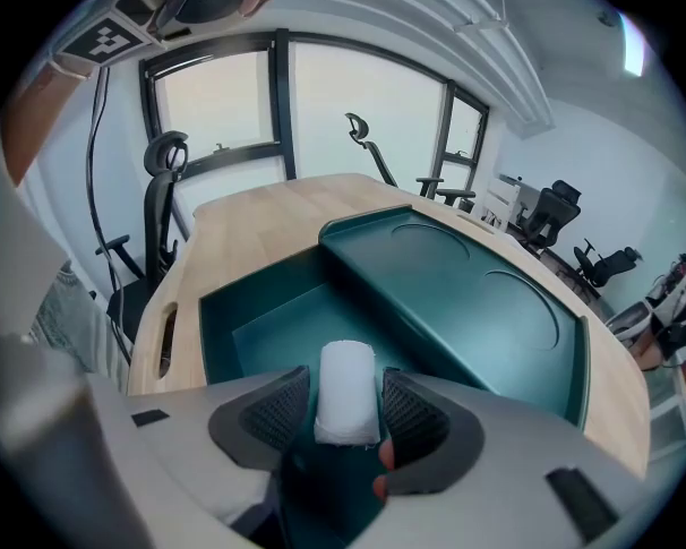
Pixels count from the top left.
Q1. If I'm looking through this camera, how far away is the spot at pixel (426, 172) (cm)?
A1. 176.0 centimeters

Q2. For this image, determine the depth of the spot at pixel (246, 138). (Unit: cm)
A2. 94.4 centimeters

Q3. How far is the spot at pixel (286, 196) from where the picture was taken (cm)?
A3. 54.0 centimeters

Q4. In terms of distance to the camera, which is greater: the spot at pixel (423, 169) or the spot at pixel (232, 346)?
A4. The spot at pixel (423, 169)

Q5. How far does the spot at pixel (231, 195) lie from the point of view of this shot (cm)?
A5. 63.3 centimeters

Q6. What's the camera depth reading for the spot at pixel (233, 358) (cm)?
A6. 13.5 centimeters

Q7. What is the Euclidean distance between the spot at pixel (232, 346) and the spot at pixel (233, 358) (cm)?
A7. 1.5 centimeters

